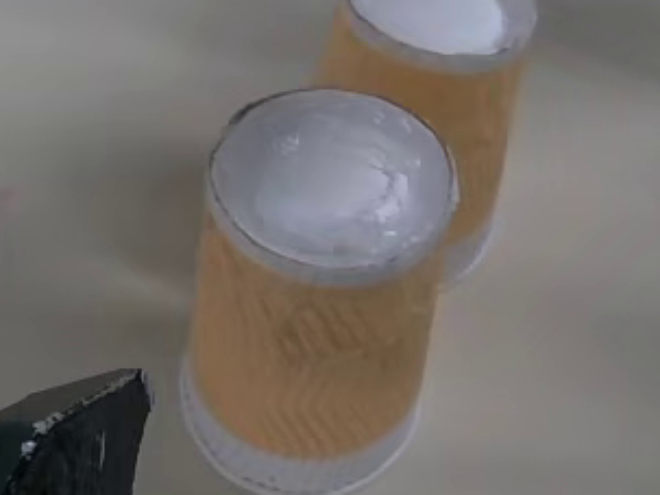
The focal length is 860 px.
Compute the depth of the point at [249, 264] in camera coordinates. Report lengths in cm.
The depth is 17.3 centimeters.

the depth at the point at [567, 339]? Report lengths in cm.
Maybe 26.9 centimeters.

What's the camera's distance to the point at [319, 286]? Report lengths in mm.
Close to 170 millimeters.

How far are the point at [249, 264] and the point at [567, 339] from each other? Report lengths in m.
approx 0.135 meters

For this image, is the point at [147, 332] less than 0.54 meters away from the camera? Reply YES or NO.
YES.

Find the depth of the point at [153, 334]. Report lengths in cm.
The point at [153, 334] sits about 24.8 centimeters away.

